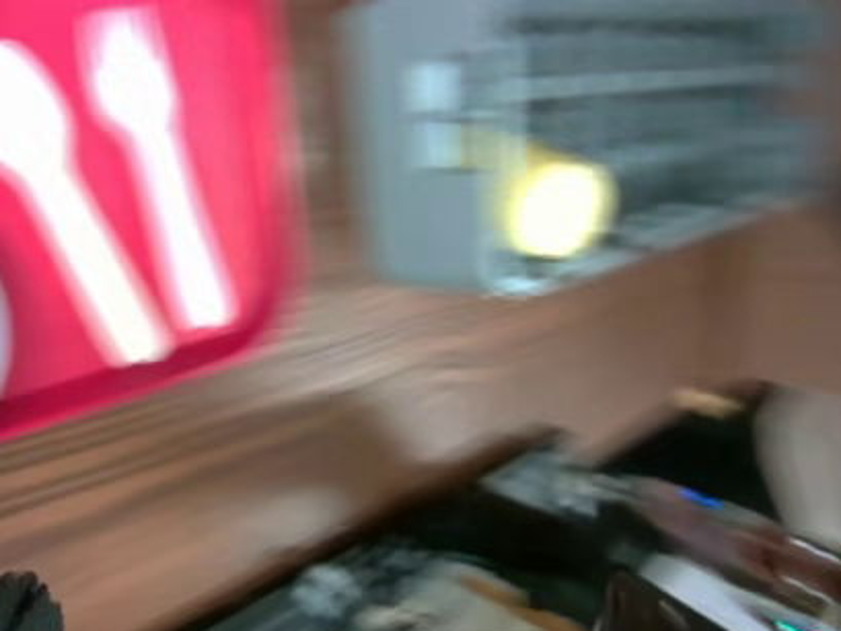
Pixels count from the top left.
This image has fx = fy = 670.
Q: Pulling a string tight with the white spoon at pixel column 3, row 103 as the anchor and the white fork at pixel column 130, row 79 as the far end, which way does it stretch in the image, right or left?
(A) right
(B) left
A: A
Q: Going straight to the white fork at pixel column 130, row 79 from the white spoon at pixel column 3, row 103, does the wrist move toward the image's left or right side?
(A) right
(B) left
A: A
